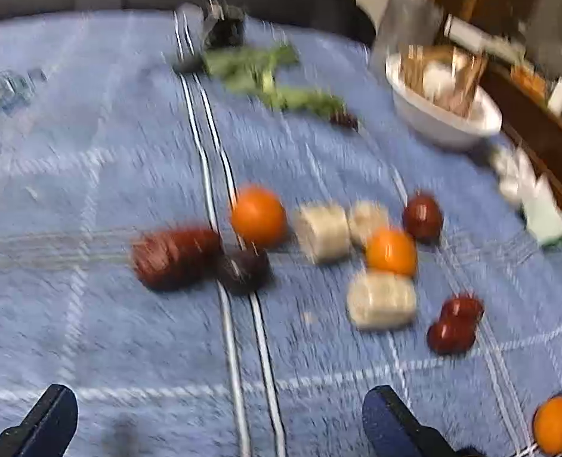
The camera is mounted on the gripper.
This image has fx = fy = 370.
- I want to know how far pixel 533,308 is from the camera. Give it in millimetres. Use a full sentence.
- The distance from the camera to pixel 533,308 is 243 mm.
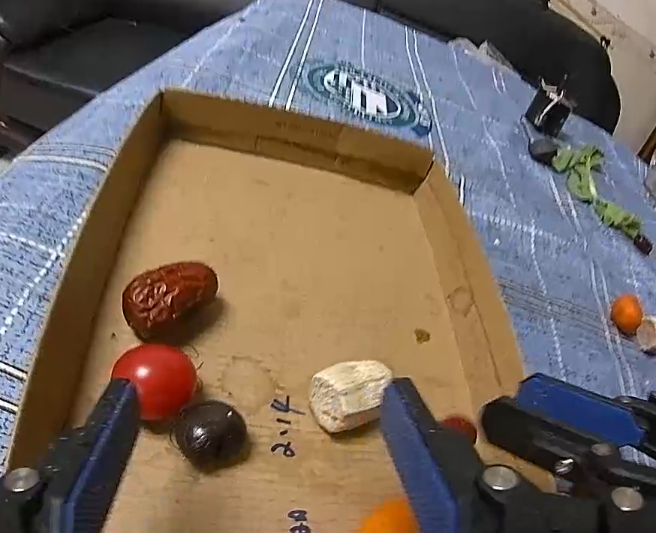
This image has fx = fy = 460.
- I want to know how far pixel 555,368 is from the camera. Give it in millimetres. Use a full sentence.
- The distance from the camera to pixel 555,368 is 282 mm.
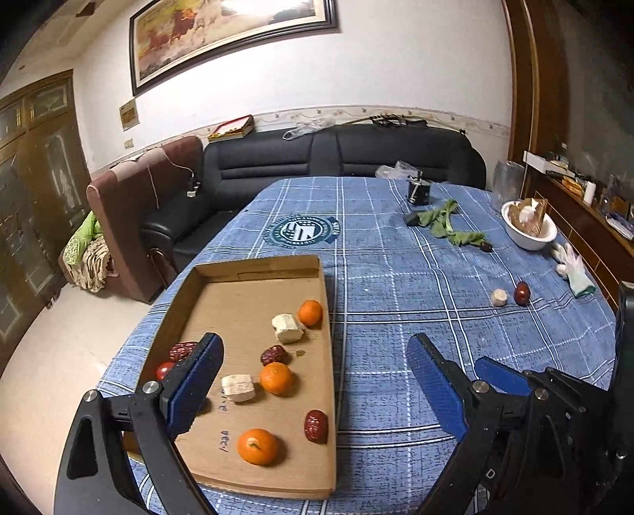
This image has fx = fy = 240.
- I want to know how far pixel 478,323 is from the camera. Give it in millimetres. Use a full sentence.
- The distance from the camera to pixel 478,323 is 274 mm.
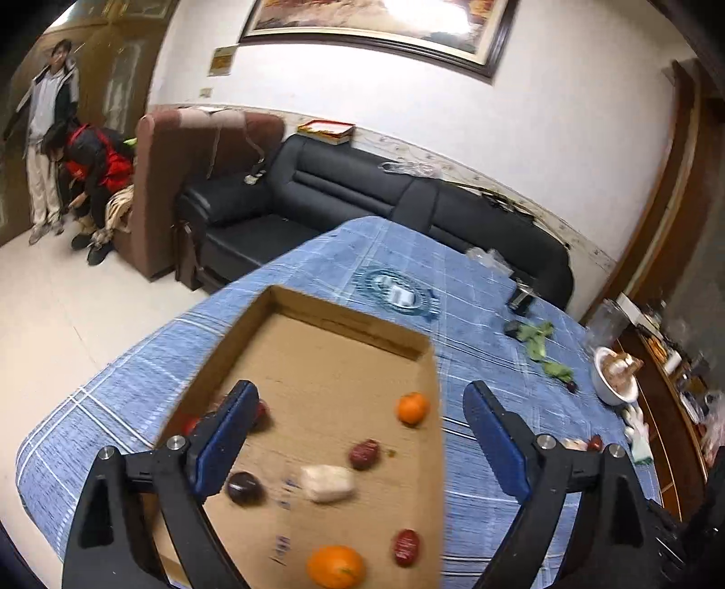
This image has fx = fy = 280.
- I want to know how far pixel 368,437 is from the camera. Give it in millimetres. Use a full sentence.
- The distance from the camera to pixel 368,437 is 229 mm.
